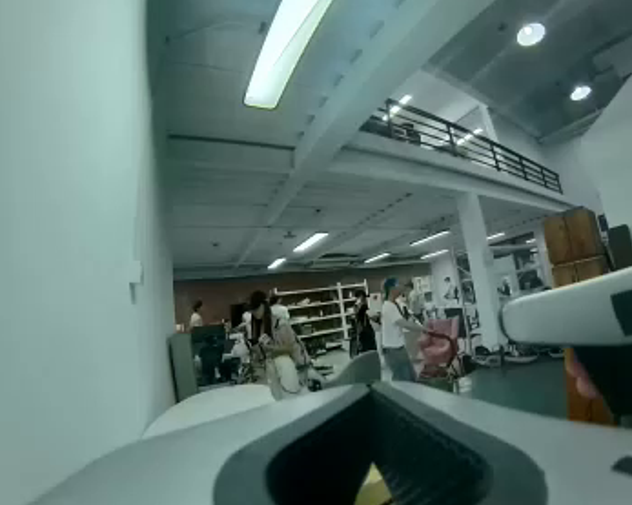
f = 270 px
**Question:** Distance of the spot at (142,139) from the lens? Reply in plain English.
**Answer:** The depth of the spot at (142,139) is 1.13 meters.

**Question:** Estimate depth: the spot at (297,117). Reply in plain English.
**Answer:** From the lens, the spot at (297,117) is about 2.06 meters away.

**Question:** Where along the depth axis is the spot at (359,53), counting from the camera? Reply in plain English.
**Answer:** The spot at (359,53) is at a depth of 1.46 meters.

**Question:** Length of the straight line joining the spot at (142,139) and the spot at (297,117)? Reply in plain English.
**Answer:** Measured point to point, the spot at (142,139) and the spot at (297,117) are 1.26 meters apart.

